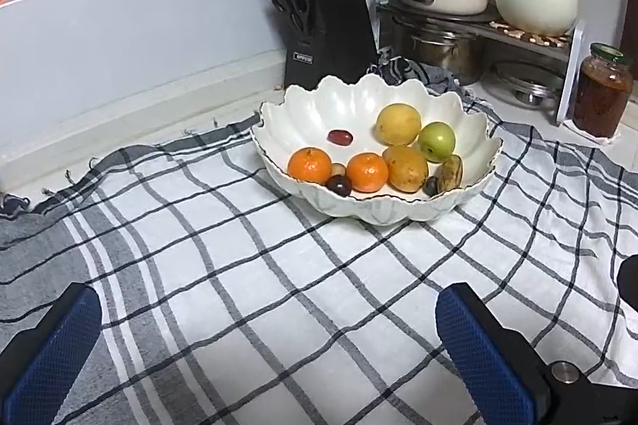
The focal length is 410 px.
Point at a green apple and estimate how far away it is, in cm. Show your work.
Position in the image: (438, 135)
Edge pixels: (437, 121), (437, 163)
Apparent size = 163 - 121 = 42 px
True size ~ 5.0 cm
Depth = focal length * true size / apparent size = 410 * 5.0 / 42 = 48.8 cm
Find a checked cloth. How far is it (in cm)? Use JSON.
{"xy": [267, 413], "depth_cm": 25.5}
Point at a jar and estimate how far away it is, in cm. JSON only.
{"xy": [605, 81], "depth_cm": 47.9}
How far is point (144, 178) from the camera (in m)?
0.504
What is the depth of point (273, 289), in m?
0.355
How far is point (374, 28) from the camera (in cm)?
75.0
